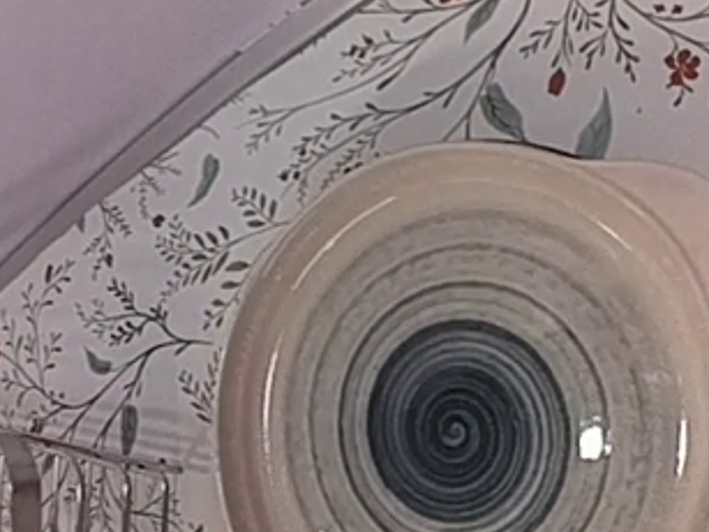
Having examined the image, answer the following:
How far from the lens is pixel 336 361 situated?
0.281 meters

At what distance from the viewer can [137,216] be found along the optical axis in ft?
1.361

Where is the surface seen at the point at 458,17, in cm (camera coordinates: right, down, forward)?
(4.2, -10.4, 31.7)

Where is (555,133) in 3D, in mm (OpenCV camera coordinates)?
(74, -50, 284)

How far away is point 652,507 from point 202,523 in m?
0.221

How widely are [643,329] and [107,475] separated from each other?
297 mm

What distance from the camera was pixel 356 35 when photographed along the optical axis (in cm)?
34.6

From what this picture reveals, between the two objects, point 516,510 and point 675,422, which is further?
point 516,510

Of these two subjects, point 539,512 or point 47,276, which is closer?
point 539,512

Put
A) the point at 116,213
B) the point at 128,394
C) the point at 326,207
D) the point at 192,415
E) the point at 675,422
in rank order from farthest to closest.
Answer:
the point at 116,213 → the point at 128,394 → the point at 192,415 → the point at 326,207 → the point at 675,422

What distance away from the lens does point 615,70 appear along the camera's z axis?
273mm

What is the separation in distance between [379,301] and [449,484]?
6.7 cm

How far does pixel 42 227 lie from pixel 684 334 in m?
0.390

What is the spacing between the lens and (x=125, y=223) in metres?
0.420

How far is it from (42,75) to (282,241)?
186 mm

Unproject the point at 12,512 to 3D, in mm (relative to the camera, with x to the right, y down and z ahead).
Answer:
(-125, 87, 259)

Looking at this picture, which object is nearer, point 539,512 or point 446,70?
point 539,512

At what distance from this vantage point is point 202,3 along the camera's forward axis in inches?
14.59

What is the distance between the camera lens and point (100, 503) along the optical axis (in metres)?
0.401

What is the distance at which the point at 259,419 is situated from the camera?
29.5 cm

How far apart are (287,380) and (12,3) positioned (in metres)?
0.213

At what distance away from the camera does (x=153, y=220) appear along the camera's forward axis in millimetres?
406

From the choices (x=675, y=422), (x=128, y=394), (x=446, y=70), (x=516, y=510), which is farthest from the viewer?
(x=128, y=394)
